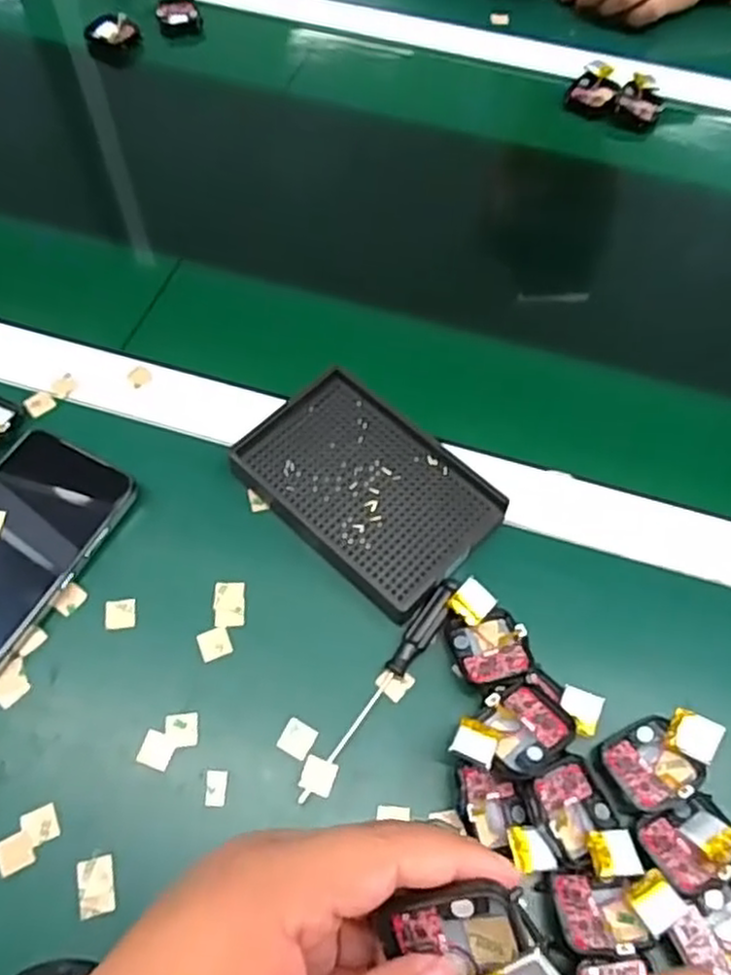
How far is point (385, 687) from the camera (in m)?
0.36
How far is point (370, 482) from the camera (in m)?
0.40
